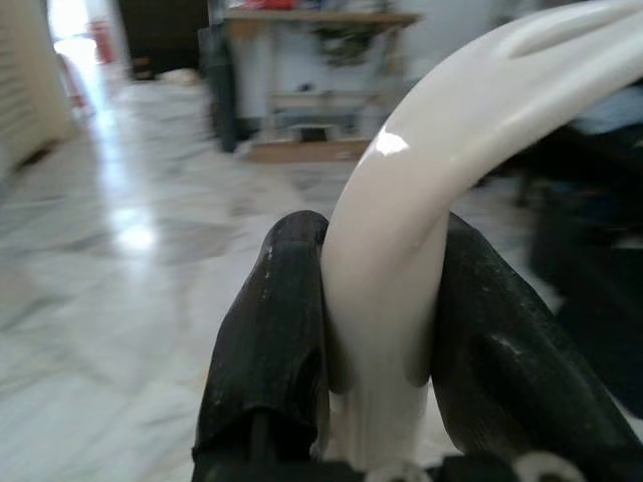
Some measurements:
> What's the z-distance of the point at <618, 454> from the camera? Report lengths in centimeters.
Approx. 7.2 cm.
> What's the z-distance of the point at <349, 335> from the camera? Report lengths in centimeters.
Approx. 6.7 cm.
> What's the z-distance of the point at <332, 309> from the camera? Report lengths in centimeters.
Approx. 6.7 cm.
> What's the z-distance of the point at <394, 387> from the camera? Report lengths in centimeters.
Approx. 7.4 cm.
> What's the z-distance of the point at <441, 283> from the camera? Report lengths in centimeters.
Approx. 6.7 cm.
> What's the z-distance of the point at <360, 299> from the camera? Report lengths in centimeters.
Approx. 6.3 cm.
